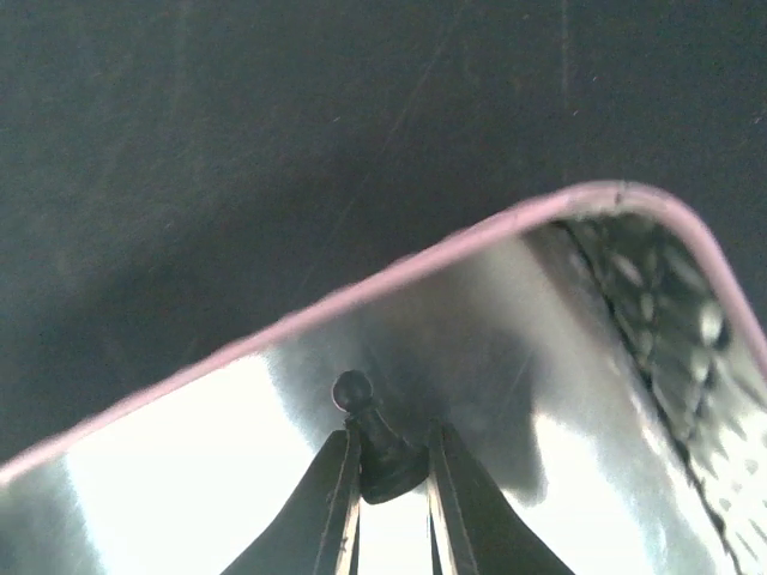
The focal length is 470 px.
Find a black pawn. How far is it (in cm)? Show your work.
Pixel: (392, 467)
Edges: (366, 377), (400, 493)
Size in the image = √((400 − 366)² + (493 − 377)²) = 121 px
Actual size ≈ 2.4 cm
Depth = focal length × actual size ÷ size in the image = 470 × 2.4 ÷ 121 = 9.3 cm
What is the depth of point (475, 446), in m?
0.104
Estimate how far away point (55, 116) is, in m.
0.108
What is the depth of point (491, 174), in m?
0.101
